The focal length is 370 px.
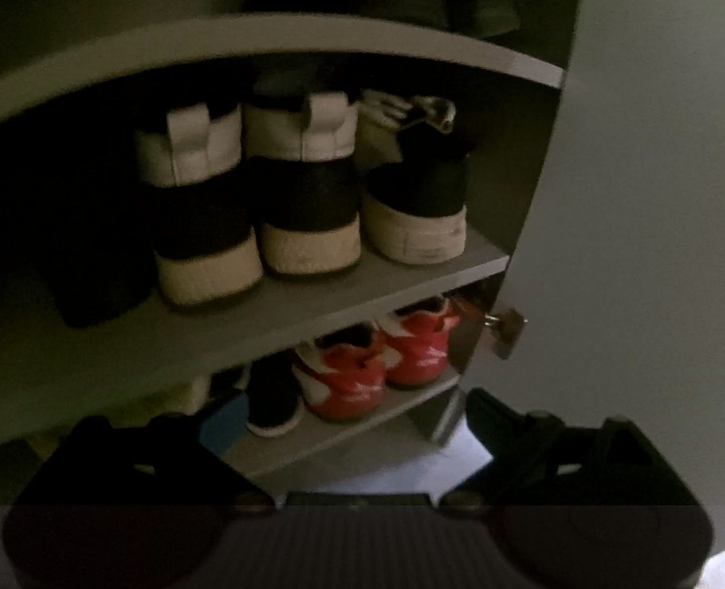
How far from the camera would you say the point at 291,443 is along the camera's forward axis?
0.336 m

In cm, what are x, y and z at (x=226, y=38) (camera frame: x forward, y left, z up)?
(10.6, 5.0, 9.6)

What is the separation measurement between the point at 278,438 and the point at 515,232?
0.958ft

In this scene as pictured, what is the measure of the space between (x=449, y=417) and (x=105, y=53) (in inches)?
20.86

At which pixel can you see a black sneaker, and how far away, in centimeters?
(417,213), 24.9 centimeters

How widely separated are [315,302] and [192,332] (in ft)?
0.266

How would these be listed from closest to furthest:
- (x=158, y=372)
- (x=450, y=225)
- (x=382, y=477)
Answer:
(x=158, y=372)
(x=450, y=225)
(x=382, y=477)

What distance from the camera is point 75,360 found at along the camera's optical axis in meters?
0.176

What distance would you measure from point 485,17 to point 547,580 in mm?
277

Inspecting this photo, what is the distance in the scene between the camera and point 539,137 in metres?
0.246

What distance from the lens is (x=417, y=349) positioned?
1.153ft

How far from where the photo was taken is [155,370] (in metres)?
0.182

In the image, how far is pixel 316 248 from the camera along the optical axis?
0.748ft

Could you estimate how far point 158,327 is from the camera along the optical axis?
0.676ft

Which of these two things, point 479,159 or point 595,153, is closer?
point 595,153

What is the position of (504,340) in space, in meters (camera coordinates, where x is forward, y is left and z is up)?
(0.344, -0.140, -0.045)

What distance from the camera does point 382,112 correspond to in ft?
0.802

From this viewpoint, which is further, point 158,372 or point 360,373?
point 360,373
